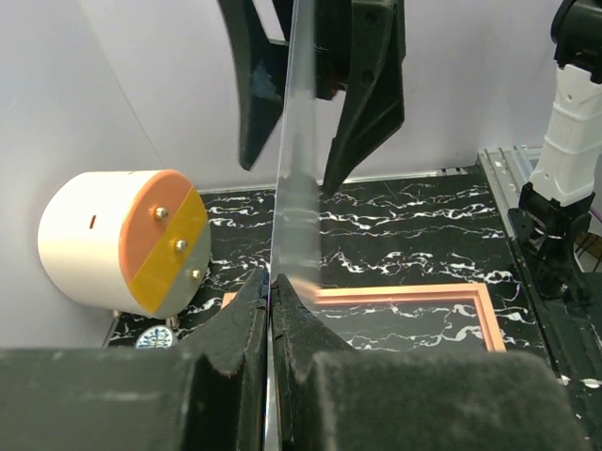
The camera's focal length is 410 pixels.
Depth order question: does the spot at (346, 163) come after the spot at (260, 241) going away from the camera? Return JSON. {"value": false}
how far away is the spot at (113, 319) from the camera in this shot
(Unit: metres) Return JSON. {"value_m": 0.751}
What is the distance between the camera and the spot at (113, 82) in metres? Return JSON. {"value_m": 0.824}
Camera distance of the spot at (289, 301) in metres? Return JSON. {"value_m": 0.110}
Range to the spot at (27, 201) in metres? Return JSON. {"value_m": 0.596}
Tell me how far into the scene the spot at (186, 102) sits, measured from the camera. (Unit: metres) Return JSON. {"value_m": 0.867}
